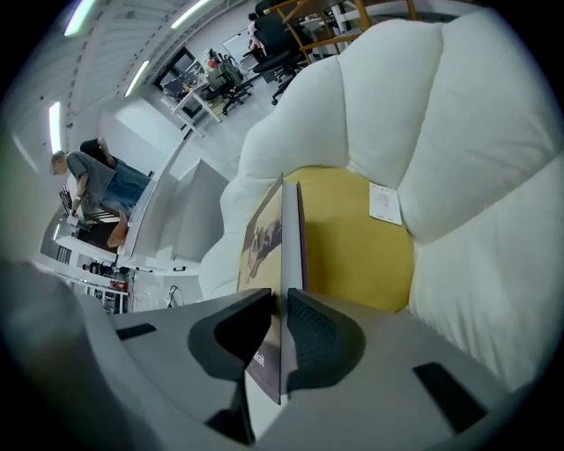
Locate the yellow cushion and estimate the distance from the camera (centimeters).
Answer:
(352,238), 20.7 centimeters

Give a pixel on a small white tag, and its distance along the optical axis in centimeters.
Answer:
[384,203], 21.1 centimeters

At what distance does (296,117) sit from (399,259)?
0.348 m

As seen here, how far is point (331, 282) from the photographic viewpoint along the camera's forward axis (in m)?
0.195

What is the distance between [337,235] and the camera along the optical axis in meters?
0.218

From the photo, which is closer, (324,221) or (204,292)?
(324,221)

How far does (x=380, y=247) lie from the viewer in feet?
0.608

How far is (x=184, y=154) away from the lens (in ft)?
7.998

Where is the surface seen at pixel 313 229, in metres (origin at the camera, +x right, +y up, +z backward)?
(0.059, -0.010, -0.237)

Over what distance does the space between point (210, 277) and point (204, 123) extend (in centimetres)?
416.8

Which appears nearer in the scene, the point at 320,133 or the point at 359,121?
the point at 359,121

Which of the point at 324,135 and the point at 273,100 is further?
the point at 273,100

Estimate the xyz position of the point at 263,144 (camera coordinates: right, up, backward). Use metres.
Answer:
(-0.043, 0.207, -0.315)

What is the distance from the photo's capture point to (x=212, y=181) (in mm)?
584

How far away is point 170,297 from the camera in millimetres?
760

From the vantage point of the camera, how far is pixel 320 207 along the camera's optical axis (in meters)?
0.247

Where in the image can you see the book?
(274, 238)

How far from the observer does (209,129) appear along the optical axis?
215.1cm

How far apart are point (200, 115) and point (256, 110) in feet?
15.532

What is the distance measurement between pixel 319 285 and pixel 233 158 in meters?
1.201
